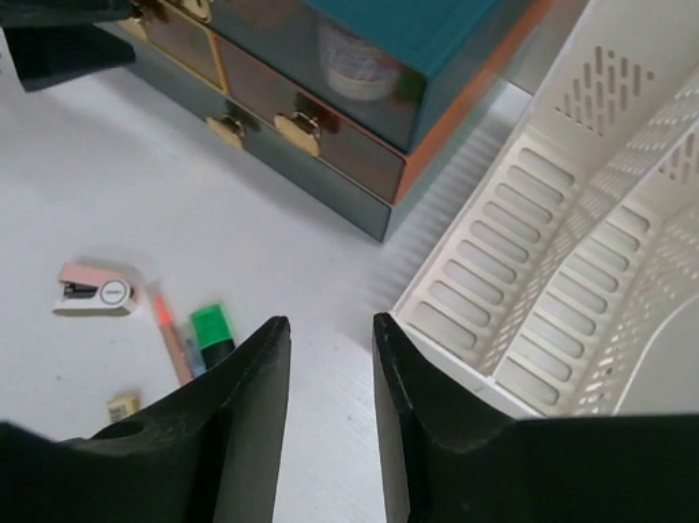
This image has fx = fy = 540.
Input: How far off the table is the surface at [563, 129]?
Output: It's 3.4 cm up.
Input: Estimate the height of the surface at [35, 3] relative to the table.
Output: Its height is 21.5 cm.
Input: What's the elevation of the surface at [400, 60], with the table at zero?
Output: It's 23.2 cm up.
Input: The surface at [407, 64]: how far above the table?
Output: Its height is 23.3 cm.
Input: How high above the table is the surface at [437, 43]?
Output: It's 23.4 cm up.
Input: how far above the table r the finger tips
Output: The tips are 30.4 cm up.
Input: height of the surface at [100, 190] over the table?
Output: It's 0.0 cm up.
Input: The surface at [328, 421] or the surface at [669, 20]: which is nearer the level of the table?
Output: It's the surface at [328, 421].
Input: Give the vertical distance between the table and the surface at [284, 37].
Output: Its height is 19.2 cm.
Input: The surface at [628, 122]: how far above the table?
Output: It's 8.5 cm up.
